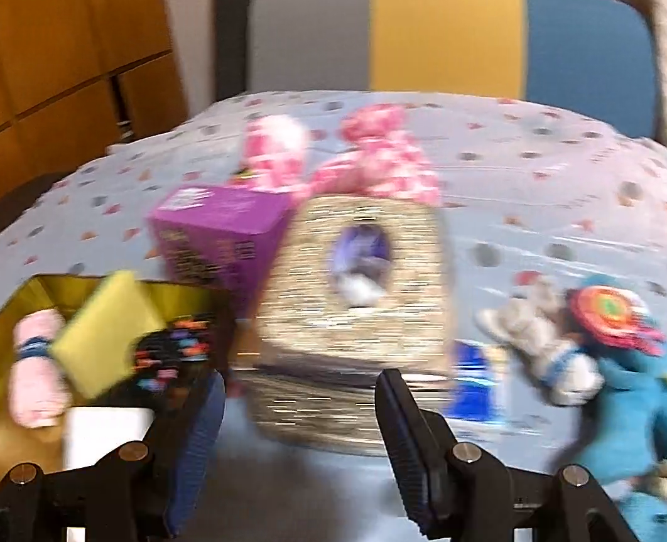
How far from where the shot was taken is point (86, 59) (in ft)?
3.01

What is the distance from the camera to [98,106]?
1.02 metres

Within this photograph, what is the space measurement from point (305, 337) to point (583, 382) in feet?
0.69

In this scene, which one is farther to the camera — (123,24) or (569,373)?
(123,24)

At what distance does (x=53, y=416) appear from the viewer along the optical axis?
0.24 metres

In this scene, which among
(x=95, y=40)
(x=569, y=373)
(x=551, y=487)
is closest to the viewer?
(x=551, y=487)

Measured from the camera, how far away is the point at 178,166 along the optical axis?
613mm

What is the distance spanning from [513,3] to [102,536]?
104.6 centimetres

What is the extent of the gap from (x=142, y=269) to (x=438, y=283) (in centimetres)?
34.0

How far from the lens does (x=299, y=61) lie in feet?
3.08

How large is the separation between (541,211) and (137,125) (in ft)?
4.28

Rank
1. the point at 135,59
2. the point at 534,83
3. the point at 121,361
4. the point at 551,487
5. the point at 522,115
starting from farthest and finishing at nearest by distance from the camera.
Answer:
the point at 135,59 → the point at 534,83 → the point at 522,115 → the point at 121,361 → the point at 551,487

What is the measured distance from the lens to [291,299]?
0.698 feet

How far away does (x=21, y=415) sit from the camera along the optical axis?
0.22 m

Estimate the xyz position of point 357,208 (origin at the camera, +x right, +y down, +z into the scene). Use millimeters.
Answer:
(18, -45, 279)

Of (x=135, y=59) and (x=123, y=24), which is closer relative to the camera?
(x=123, y=24)

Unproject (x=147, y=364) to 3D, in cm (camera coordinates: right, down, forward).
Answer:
(-14.4, 7.3, 26.9)

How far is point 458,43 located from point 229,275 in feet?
2.67

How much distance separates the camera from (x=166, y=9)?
1169 mm

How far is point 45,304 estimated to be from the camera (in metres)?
0.36

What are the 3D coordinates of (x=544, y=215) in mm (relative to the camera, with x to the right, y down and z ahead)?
(279, -73, 451)

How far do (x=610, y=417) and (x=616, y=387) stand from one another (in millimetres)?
23

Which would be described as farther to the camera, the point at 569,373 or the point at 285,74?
the point at 285,74
